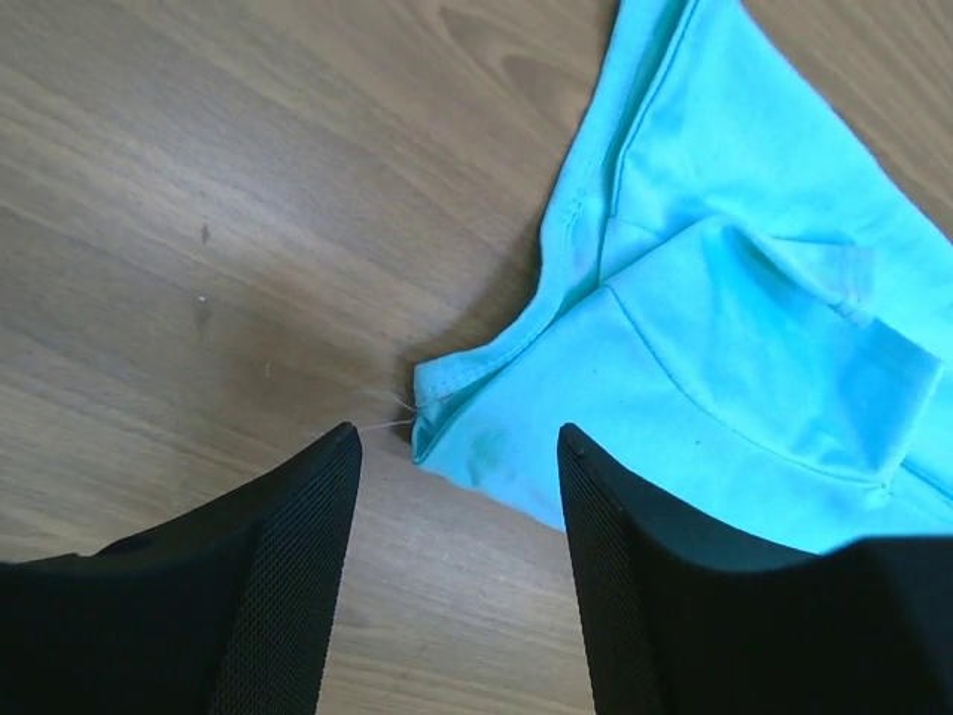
[INFO] the teal cloth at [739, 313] sideways distance from gripper: 0.117 meters right
[INFO] tool tip to the teal cloth along axis: 0.094 meters
